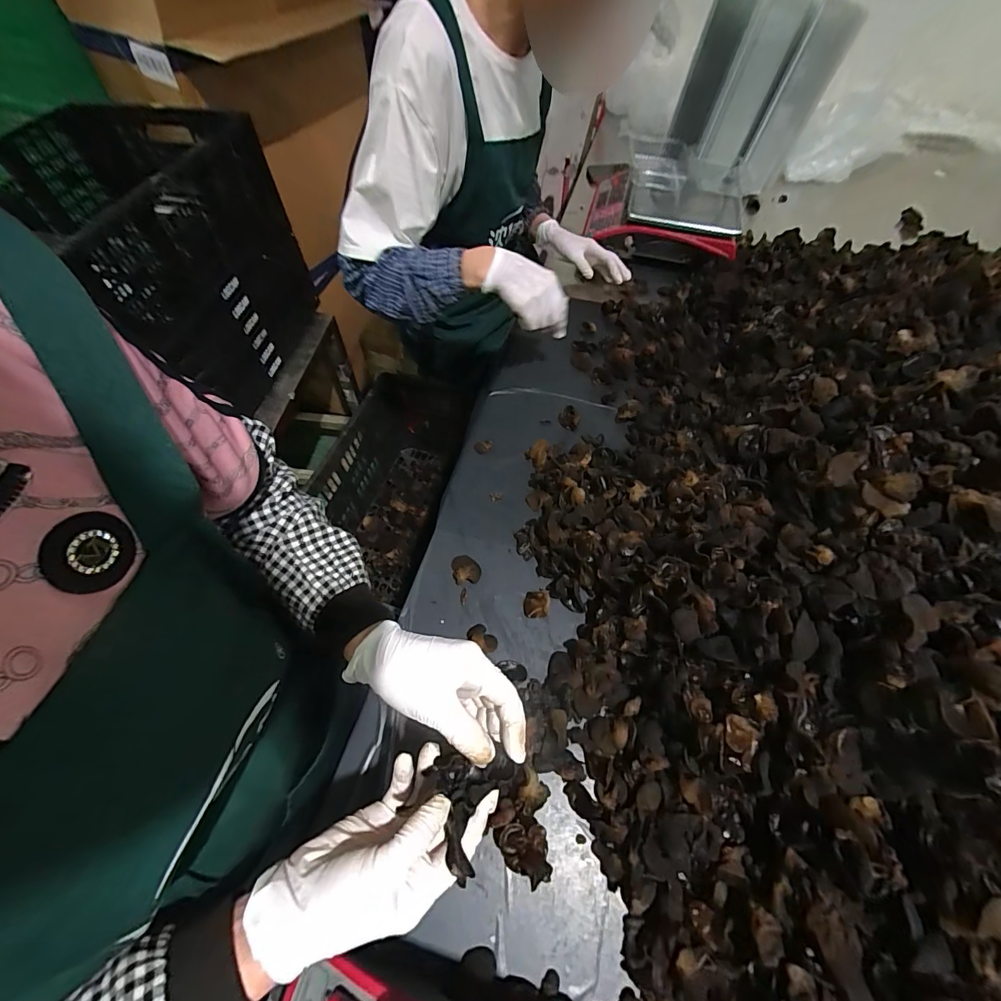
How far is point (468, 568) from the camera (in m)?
0.538
